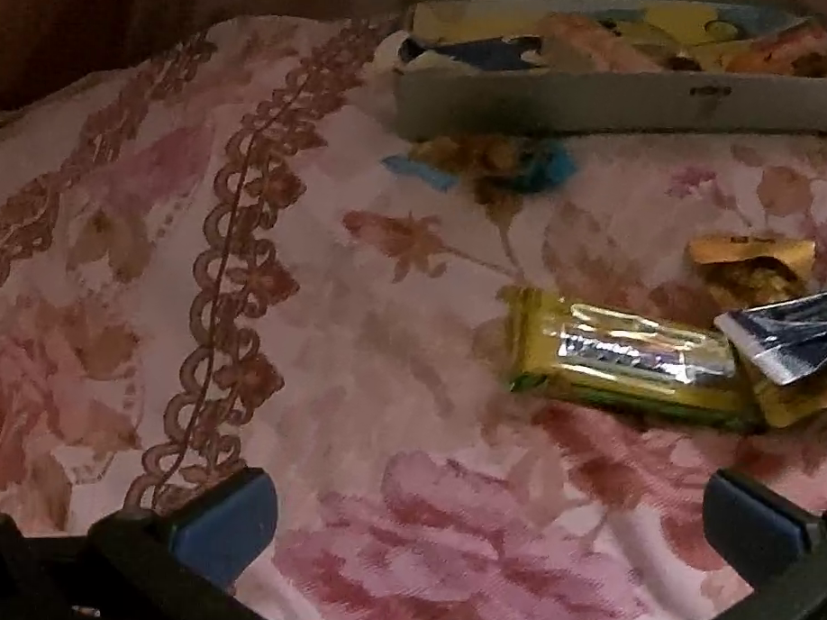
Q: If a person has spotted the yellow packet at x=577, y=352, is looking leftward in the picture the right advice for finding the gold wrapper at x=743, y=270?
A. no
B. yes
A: A
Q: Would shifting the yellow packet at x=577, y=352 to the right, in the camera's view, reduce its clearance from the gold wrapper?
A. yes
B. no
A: A
